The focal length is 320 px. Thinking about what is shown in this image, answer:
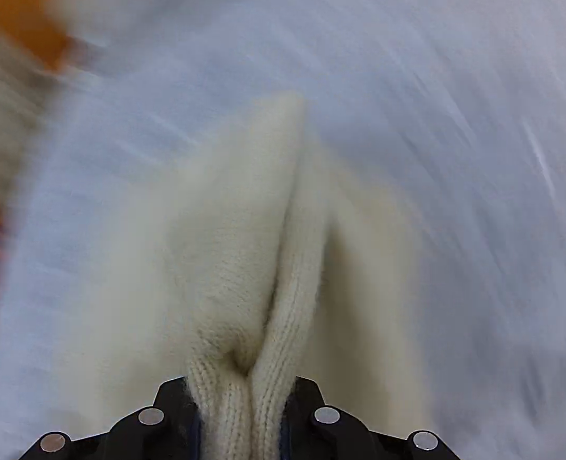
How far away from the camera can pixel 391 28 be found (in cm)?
35.8

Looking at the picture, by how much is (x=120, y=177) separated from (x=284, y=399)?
1.573 feet

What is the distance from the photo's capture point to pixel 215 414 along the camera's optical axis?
0.078 m

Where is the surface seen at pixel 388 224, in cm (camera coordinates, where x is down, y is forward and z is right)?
(-0.5, 23.2, 7.8)

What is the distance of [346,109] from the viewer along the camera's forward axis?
1.045 ft

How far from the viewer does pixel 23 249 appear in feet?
1.938

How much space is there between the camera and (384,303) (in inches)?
7.90

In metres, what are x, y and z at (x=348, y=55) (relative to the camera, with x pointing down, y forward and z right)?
(-0.220, 0.363, 0.087)

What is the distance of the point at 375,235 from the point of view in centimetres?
22.7

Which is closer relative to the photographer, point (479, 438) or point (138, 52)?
point (479, 438)

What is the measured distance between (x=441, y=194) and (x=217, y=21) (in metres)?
0.667

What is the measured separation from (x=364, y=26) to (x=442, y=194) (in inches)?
11.72

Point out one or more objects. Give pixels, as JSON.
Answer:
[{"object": "cream garment", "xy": [252, 320]}]

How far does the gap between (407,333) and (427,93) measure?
0.233m

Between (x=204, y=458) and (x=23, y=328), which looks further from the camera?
(x=23, y=328)

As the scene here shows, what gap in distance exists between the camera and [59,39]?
141.4cm

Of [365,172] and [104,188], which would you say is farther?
[104,188]

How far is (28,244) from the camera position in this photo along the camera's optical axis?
0.582 meters
